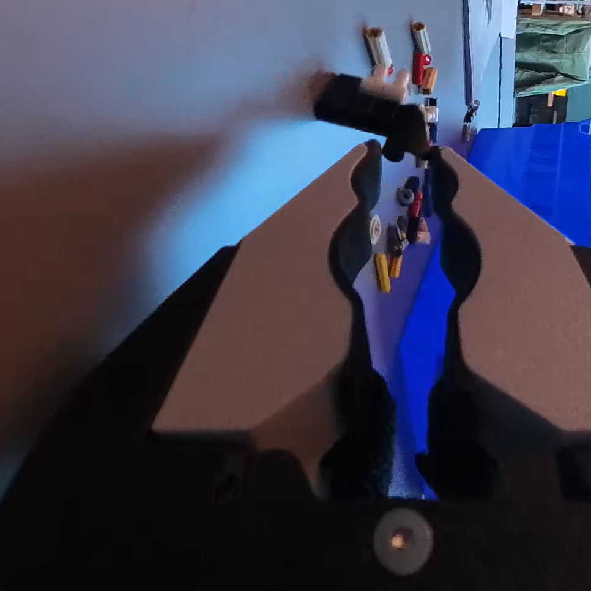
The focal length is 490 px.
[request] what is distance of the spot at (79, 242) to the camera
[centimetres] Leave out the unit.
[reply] 9.5
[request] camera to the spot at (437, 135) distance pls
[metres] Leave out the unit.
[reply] 0.294
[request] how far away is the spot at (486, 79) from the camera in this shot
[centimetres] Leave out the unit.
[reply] 43.4
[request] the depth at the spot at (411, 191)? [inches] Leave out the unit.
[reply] 9.5
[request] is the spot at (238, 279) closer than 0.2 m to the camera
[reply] Yes.
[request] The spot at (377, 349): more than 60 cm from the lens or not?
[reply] No.
